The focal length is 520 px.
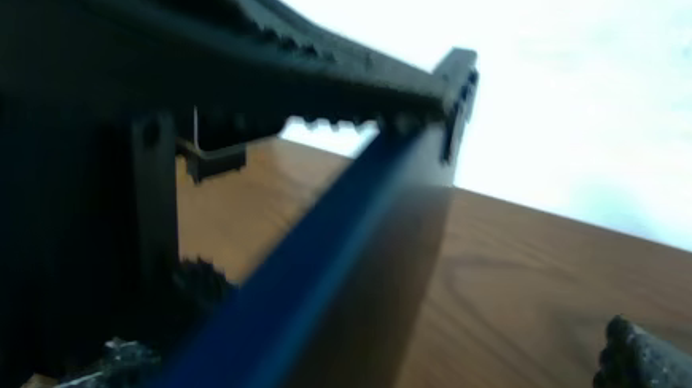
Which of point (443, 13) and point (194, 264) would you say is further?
point (443, 13)

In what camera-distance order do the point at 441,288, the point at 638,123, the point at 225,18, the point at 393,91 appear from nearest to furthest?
the point at 393,91
the point at 225,18
the point at 638,123
the point at 441,288

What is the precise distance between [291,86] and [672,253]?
0.369 metres

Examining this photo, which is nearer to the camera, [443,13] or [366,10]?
[443,13]

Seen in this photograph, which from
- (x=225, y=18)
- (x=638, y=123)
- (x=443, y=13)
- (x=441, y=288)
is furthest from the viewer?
(x=443, y=13)

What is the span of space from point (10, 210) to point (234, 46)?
56mm

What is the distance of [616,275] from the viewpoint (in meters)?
0.354

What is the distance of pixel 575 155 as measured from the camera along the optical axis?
0.397 m

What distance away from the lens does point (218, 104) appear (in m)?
0.080

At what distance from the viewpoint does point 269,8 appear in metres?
0.103

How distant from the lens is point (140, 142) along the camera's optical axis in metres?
0.132

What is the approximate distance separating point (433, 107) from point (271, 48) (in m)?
0.029

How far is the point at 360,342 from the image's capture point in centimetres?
7.1

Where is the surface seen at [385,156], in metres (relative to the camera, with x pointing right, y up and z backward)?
(0.006, 0.005, -0.075)

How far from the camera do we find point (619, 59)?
1.084ft

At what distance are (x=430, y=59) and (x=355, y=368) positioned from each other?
0.445 m

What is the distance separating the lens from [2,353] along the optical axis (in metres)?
0.118

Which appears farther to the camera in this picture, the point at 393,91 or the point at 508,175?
the point at 508,175

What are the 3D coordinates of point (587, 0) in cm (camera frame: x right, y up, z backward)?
(15.8, 12.6, -32.9)

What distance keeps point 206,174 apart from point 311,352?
148 mm

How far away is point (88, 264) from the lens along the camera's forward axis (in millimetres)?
128

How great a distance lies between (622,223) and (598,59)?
0.428ft

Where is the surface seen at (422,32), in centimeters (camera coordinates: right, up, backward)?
(7.1, 14.9, -47.3)
